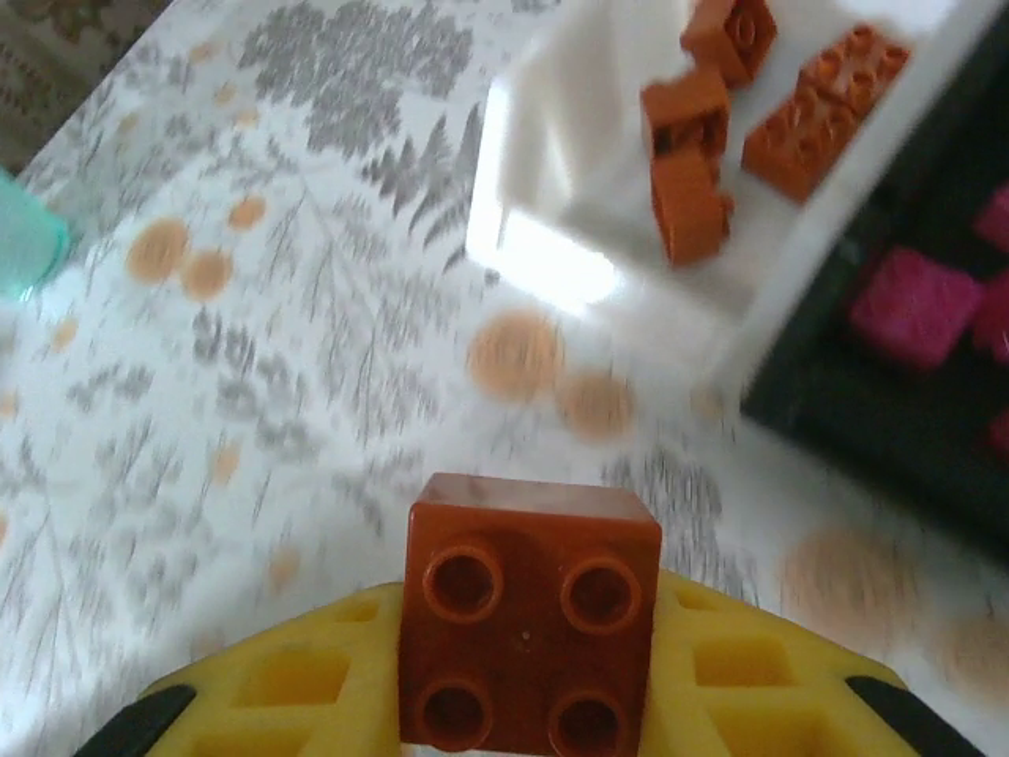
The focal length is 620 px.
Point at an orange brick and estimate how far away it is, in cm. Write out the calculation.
Position in the image: (796, 145)
Edges: (770, 182), (825, 99)
Size in pixels = √((825 - 770)² + (182 - 99)²) = 100 px
True size ≈ 3.7 cm
Depth = focal length × true size / size in pixels = 620 × 3.7 / 100 = 22.9 cm
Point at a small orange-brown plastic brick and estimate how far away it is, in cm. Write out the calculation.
Position in the image: (530, 582)
Edges: (405, 608), (651, 630)
Size in pixels = √((651 - 405)² + (630 - 608)²) = 247 px
True size ≈ 3.0 cm
Depth = focal length × true size / size in pixels = 620 × 3.0 / 247 = 7.5 cm
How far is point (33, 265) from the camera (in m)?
0.334
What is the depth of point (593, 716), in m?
0.066
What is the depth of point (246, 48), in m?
0.373
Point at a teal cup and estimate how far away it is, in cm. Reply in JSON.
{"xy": [33, 235], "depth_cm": 33.0}
